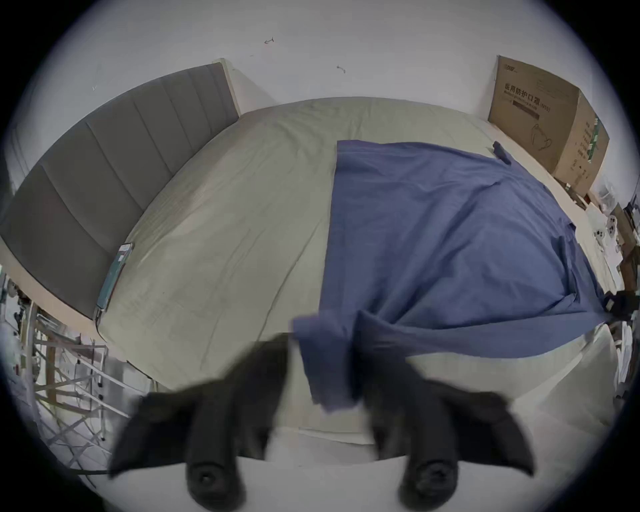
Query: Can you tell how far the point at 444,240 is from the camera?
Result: It's about 8.0 inches away.
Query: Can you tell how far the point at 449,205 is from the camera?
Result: It's about 9.5 inches away.
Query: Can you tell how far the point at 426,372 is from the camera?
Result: It's about 5.3 inches away.
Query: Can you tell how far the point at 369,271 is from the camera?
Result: It's about 7.7 inches away.
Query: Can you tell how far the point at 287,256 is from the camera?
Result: It's about 8.7 inches away.
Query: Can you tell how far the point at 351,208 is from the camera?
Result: It's about 9.9 inches away.
